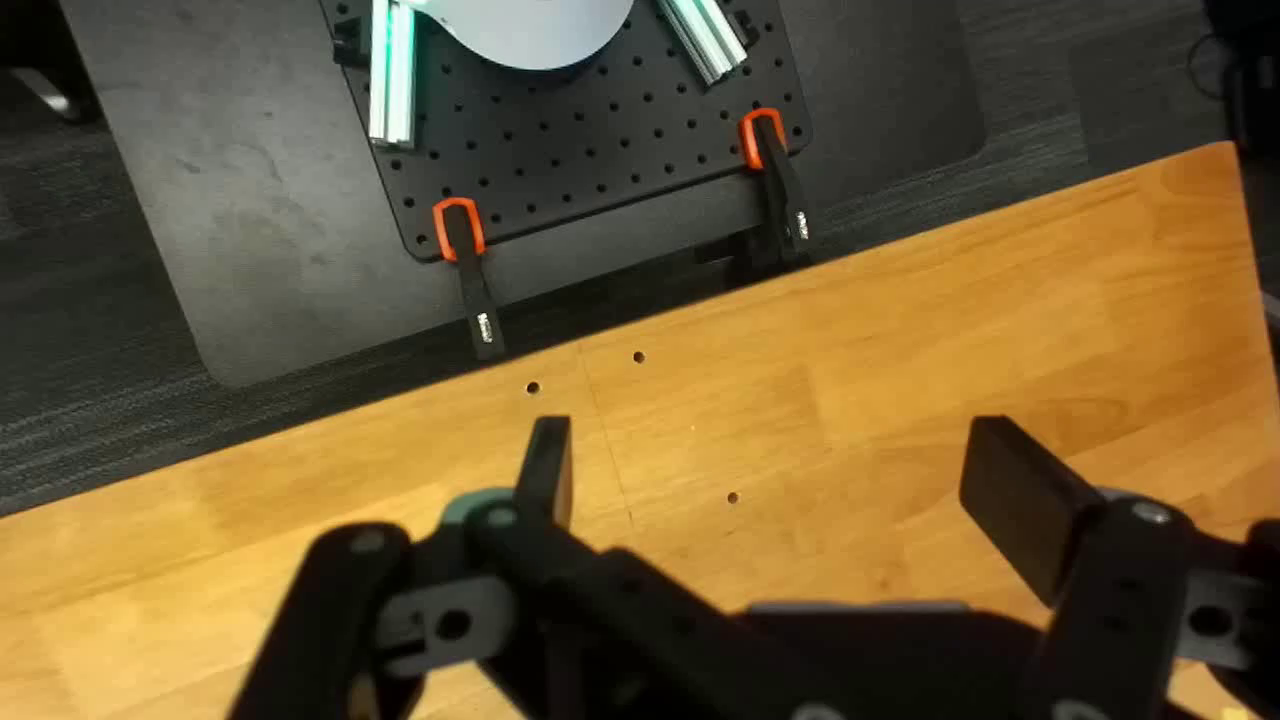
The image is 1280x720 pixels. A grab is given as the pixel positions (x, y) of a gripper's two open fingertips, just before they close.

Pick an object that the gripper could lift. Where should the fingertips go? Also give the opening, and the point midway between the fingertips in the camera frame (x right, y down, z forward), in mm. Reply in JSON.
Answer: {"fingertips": [[446, 282], [498, 272]], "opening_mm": 37, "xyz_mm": [-119, -60, 514]}

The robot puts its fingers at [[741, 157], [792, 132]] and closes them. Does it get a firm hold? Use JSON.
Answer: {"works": true}

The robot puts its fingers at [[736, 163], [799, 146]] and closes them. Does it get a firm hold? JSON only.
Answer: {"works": true}

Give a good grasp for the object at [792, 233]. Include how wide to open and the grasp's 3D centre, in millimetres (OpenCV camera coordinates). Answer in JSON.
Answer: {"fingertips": [[751, 190], [800, 174]], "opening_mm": 41, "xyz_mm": [101, -136, 550]}

